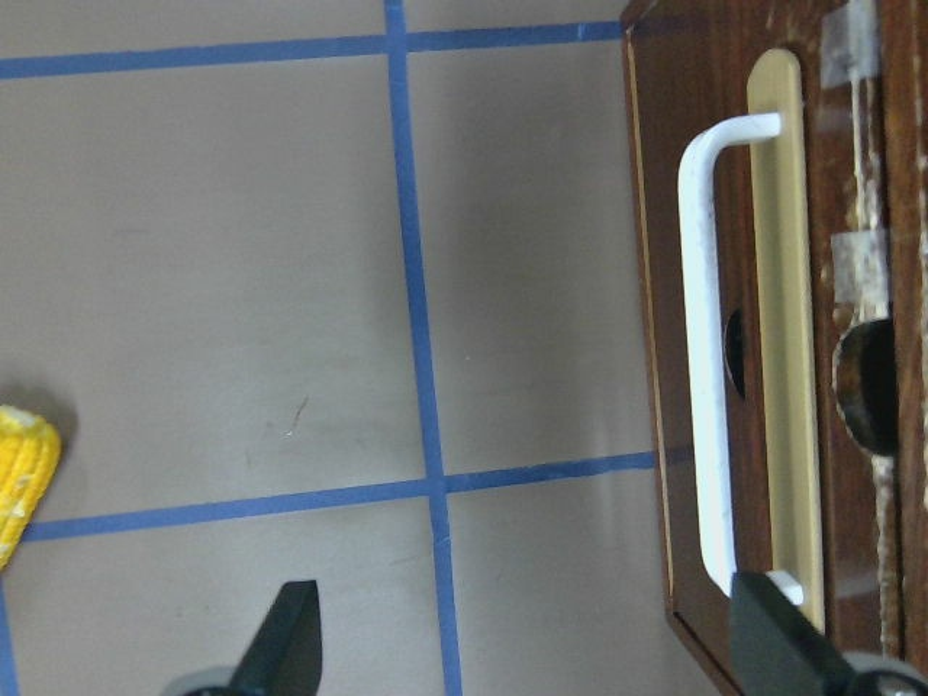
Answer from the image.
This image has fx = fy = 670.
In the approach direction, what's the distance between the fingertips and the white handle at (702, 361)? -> 7.2cm
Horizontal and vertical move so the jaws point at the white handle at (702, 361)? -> 6.6cm to the right, 4.6cm up
